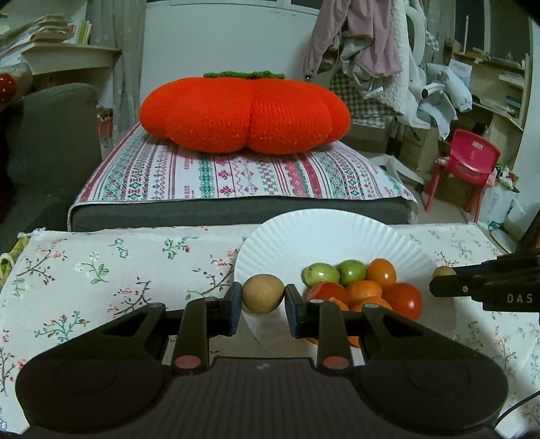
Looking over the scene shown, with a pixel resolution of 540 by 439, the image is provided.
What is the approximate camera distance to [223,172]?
0.333 meters

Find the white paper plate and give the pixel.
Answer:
(323, 230)

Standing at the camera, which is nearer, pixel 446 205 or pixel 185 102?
pixel 185 102

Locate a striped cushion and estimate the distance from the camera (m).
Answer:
[236, 176], 0.333 m

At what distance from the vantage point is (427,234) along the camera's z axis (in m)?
0.362

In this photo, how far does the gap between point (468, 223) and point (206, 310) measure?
0.592 meters

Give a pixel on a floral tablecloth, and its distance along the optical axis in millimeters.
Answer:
(101, 270), 213 millimeters

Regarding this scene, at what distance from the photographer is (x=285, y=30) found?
135.6 centimetres

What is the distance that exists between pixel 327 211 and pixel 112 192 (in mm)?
266

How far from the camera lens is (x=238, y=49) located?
4.624 feet

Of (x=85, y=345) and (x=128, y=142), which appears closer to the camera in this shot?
(x=85, y=345)

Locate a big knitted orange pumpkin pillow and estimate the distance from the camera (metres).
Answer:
(246, 111), 0.301 metres

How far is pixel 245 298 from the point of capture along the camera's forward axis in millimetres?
146

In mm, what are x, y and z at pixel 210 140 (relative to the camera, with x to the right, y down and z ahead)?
(-70, -120, 315)

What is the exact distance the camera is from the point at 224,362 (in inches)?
2.39

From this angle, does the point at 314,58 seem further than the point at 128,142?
Yes

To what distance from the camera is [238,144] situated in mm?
330

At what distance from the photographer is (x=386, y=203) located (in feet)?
1.276

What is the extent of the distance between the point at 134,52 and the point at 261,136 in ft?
5.220

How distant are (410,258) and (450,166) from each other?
4.046 feet

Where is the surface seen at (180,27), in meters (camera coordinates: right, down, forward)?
(-0.569, -1.398, 1.240)
